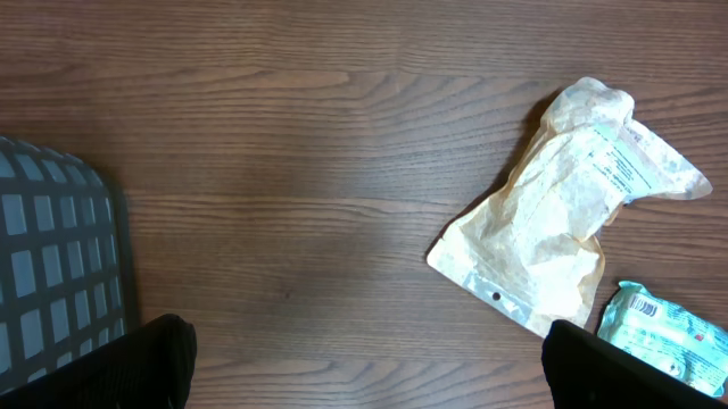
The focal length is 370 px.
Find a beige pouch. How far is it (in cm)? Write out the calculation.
Location: (516, 251)
Edge pixels: (485, 300), (647, 129)
Size in the image = √((647 - 485)² + (300 - 129)²) = 236 px
Actual size ≈ 20.9 cm
Depth = focal length · actual size / size in the image = 370 · 20.9 / 236 = 32.8 cm
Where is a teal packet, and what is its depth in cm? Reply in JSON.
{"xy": [648, 327], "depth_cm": 34.7}
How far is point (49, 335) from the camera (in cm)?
22.6
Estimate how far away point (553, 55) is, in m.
0.363
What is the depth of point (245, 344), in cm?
36.5
